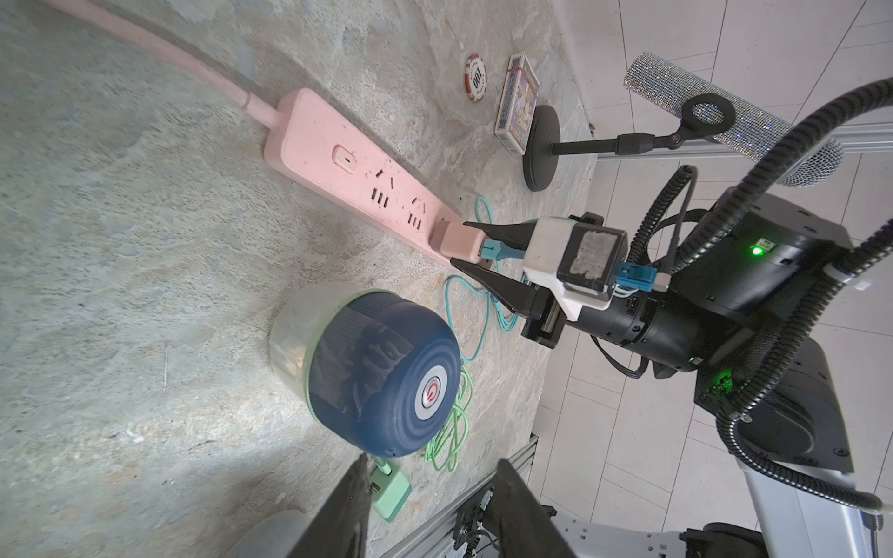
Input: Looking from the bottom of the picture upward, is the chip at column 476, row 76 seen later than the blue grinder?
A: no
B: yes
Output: B
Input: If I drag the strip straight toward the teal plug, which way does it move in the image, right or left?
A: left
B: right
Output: B
